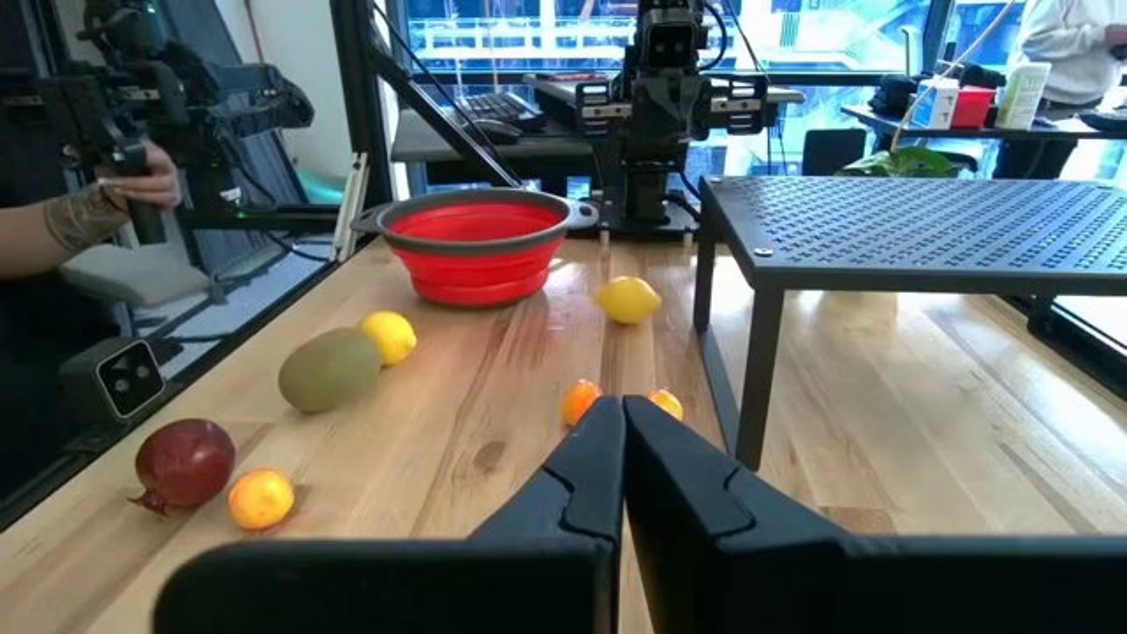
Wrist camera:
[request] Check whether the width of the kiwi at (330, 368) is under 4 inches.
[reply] Yes
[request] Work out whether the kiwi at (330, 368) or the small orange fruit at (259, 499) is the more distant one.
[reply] The kiwi
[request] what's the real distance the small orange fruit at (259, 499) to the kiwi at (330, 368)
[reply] 4.4 inches
